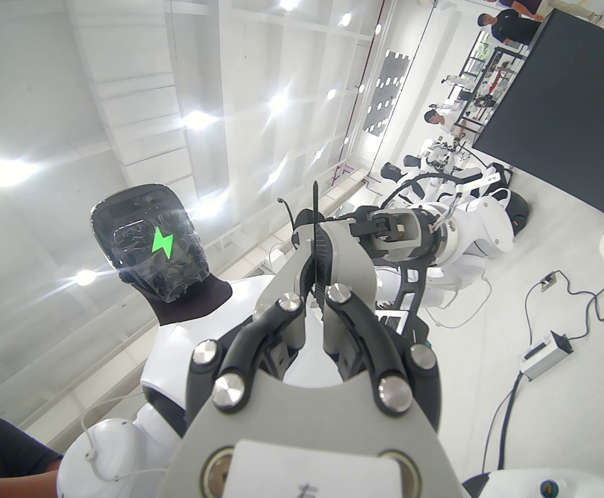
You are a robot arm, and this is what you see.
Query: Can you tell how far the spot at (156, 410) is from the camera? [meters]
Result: 0.31 meters
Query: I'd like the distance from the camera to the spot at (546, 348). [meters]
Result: 1.08 meters
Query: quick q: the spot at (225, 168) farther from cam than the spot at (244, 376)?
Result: yes
